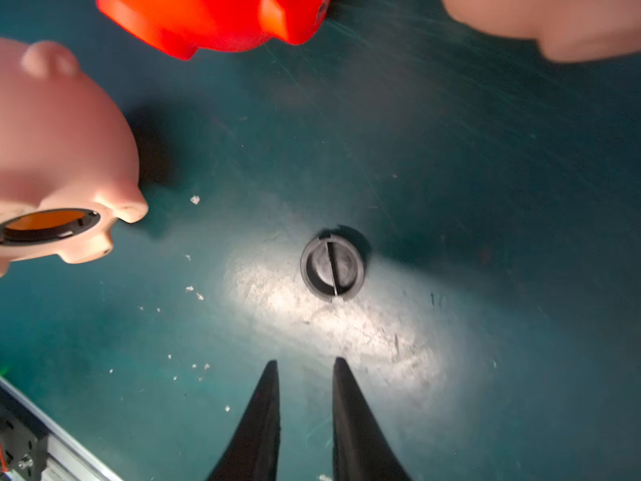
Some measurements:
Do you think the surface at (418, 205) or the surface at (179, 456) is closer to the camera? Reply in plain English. I'd say the surface at (418, 205).
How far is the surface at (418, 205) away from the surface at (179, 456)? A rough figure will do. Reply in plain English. It's about 254 mm.
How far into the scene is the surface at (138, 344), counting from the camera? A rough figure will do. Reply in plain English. The depth is 209 mm.
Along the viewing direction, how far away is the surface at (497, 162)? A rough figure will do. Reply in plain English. Approximately 127 mm.
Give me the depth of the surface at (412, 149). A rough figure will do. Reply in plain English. The surface at (412, 149) sits about 135 mm away.
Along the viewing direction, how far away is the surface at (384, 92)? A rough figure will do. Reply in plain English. Roughly 133 mm.
